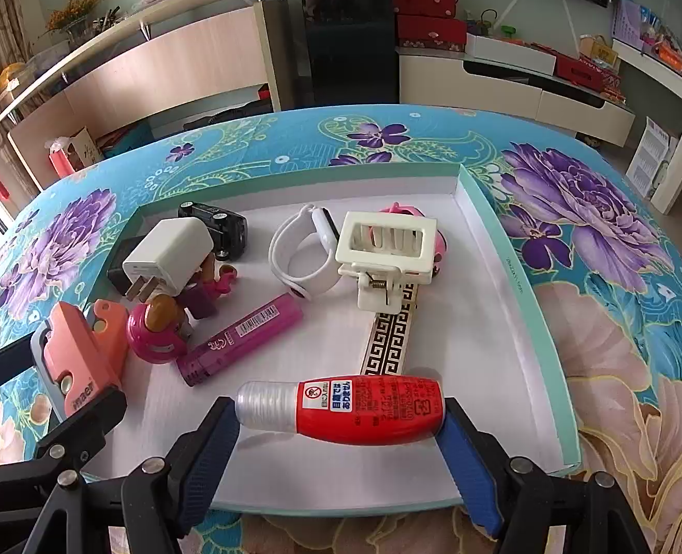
Operator: Tell me whether the white charger seen at 170,258 is closer to the camera than point 314,69.
a. No
b. Yes
Robot: b
Operator: By what amount is the pink toy seen at 157,328 deeper than the red glue bottle seen at 361,411?
a. 53 mm
b. 28 mm
Robot: a
Operator: If you measured straight from the red glue bottle seen at 361,411 to the floral tablecloth seen at 594,212 with a ruler, what would you get?
a. 308 mm
b. 175 mm
Robot: a
Operator: How far is the tray seen at 506,269 from where the picture was taken?
a. 272 mm
b. 409 mm
c. 181 mm
d. 121 mm
Robot: c
Operator: depth from camera for the patterned strip seen at 387,344
a. 155 mm
b. 642 mm
c. 1305 mm
d. 316 mm
Robot: a
